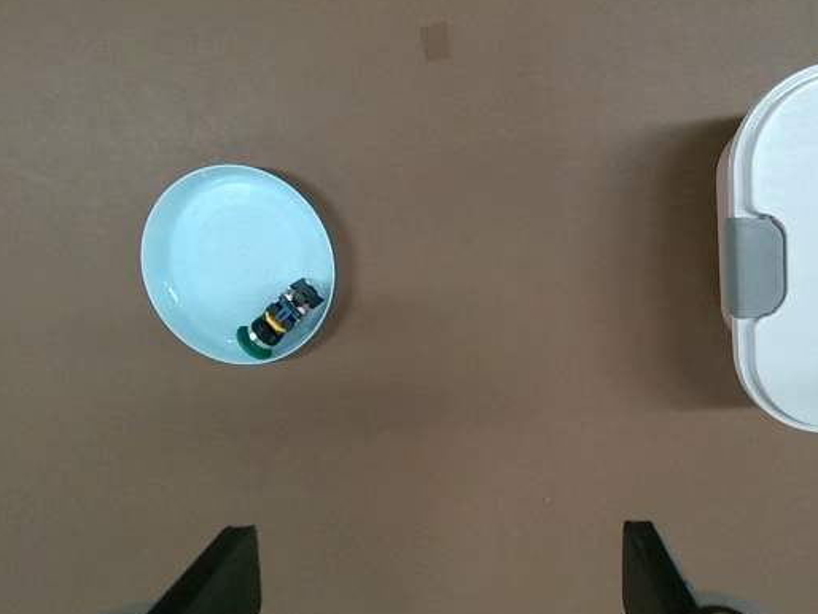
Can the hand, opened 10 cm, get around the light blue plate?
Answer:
no
